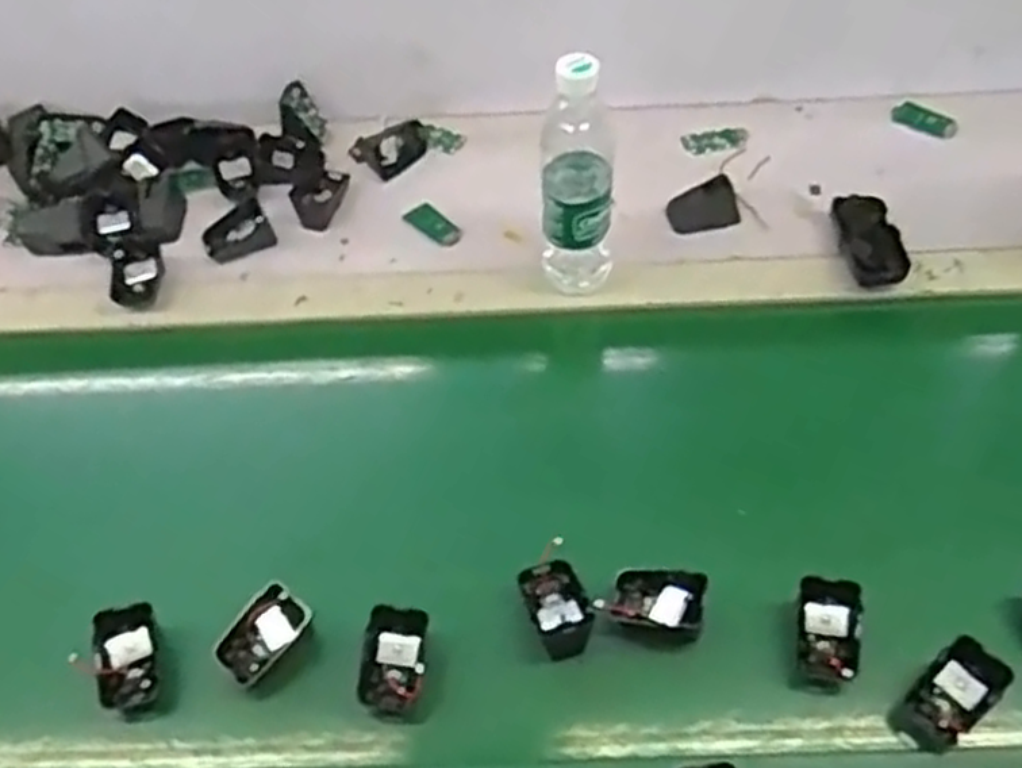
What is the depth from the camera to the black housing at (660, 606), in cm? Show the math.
Opposite edges: (601, 610), (703, 610)
Real size across the view ≈ 7.4 cm
Size in the image = 703 - 601 = 102 px
Focal length ≈ 1000 px
Distance from the camera = focal length * real size / size in the image = 1000 * 7.4 / 102 = 72.5 cm
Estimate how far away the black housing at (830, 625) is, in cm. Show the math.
Opposite edges: (835, 579), (827, 688)
Real size across the view ≈ 7.7 cm
Size in the image = sqrt((835 - 827)^2 + (688 - 579)^2) = 109 px
Distance from the camera = focal length * real size / size in the image = 1000 * 7.7 / 109 = 70.6 cm
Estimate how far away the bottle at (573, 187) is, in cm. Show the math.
Opposite edges: (578, 52), (578, 293)
Real size across the view ≈ 20.4 cm
Size in the image = 293 - 52 = 241 px
Distance from the camera = focal length * real size / size in the image = 1000 * 20.4 / 241 = 84.6 cm
